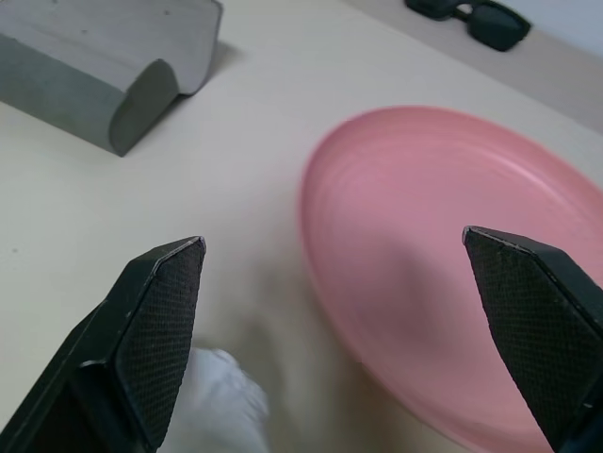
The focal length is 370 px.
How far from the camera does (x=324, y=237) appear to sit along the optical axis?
16.4 cm

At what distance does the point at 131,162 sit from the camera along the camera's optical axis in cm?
18.8

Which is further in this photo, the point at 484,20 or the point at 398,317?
the point at 484,20

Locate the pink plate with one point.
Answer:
(451, 275)

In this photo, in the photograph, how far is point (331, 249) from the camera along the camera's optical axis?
16.3 centimetres

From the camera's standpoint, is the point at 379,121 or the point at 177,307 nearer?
the point at 177,307

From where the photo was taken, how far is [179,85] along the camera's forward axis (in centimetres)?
22.7

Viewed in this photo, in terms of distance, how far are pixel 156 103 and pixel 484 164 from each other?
0.669 feet

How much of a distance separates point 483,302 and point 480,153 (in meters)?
0.177

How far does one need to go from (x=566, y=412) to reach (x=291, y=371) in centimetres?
9.0

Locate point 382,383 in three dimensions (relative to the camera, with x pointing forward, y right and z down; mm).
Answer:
(125, 29, 54)

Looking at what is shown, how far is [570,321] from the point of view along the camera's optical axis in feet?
0.207

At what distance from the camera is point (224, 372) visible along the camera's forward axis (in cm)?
12.8

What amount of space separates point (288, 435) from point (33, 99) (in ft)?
0.632

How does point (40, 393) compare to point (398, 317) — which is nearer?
point (40, 393)

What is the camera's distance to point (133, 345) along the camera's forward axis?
2.45 inches

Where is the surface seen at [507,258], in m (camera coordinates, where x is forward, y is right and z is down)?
(0.083, 0.047, 0.007)

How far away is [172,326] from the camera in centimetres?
7.8
